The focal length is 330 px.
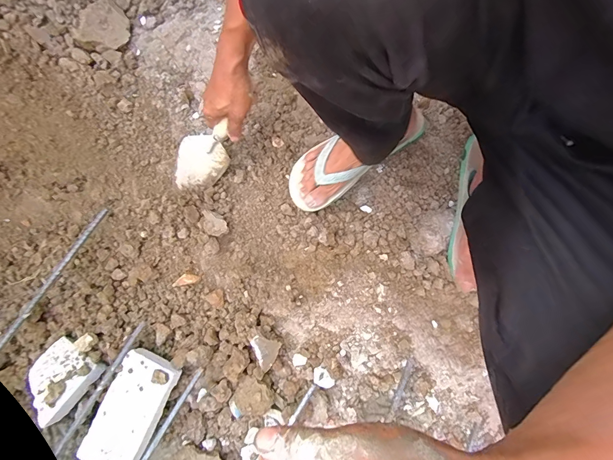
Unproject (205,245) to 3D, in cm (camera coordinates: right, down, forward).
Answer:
(-19.3, 3.0, 63.5)

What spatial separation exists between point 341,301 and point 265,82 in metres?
0.453

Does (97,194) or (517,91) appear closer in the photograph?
(517,91)

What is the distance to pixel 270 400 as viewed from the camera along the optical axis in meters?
0.596

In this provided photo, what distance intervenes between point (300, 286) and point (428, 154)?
33.7 cm

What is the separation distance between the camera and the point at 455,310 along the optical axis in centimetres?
56.3

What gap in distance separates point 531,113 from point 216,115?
0.399 meters

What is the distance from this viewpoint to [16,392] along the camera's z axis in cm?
60.7

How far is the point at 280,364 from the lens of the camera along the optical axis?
63.6 centimetres

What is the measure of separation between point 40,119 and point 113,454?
64.4 cm

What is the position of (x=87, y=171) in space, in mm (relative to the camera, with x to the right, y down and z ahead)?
(-452, -121, 687)

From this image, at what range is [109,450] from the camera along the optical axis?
0.557 metres

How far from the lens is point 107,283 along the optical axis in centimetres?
66.0

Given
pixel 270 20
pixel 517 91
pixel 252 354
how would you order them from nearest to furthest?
1. pixel 270 20
2. pixel 517 91
3. pixel 252 354

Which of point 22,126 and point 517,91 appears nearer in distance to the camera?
point 517,91

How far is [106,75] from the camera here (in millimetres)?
668

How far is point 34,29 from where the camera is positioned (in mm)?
666

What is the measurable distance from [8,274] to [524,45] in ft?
2.953

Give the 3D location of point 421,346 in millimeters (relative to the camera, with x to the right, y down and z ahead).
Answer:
(208, 211, 601)

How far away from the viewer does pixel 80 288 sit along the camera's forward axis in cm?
64.9

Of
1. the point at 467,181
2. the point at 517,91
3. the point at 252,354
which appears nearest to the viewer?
the point at 517,91

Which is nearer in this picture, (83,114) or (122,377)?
(122,377)

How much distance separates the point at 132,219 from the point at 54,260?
17.1cm
